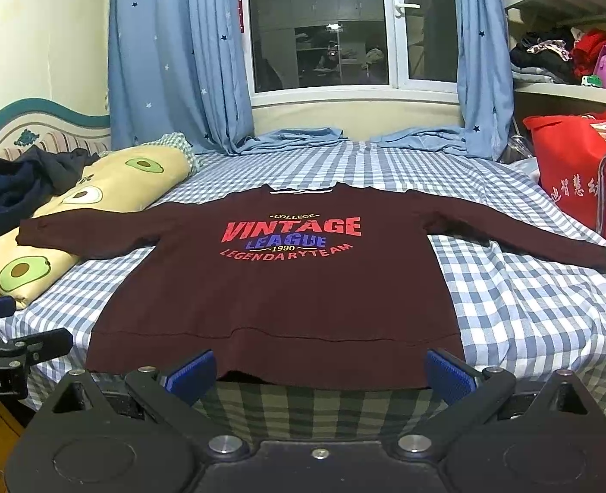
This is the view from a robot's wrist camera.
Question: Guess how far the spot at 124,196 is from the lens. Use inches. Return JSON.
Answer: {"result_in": 34.4}

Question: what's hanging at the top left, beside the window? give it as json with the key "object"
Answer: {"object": "blue curtain"}

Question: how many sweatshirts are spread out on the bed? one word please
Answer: one

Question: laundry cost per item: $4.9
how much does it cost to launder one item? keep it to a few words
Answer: $4.9 per item

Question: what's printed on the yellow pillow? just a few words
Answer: green avocados

